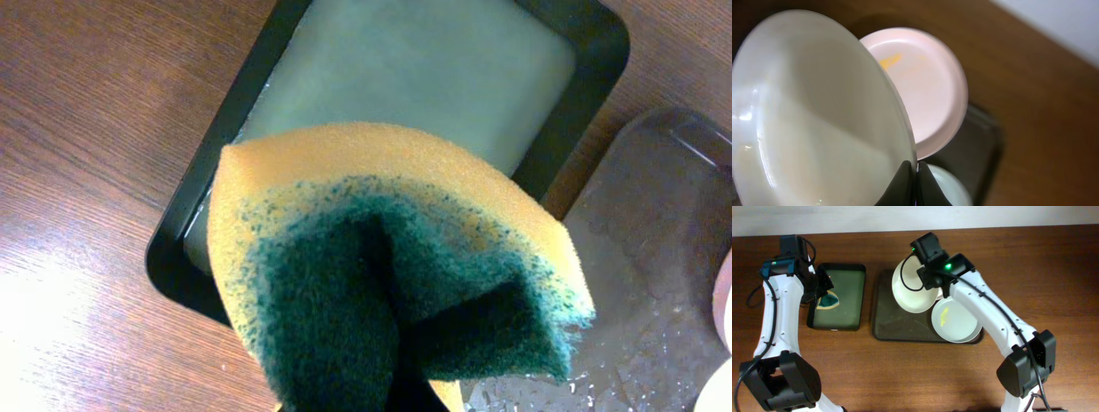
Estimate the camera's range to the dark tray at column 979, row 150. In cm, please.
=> roughly 31.7 centimetres
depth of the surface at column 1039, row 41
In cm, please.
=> roughly 38.3 centimetres
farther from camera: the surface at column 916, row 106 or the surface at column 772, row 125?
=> the surface at column 916, row 106
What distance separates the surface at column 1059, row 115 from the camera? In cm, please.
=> roughly 37.7 centimetres
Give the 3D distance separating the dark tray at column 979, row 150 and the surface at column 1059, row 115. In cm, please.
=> roughly 20.3 centimetres
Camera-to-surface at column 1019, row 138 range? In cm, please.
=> roughly 34.4 centimetres
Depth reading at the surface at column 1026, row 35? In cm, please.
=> roughly 37.6 centimetres
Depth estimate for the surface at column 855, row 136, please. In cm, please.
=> roughly 12.8 centimetres
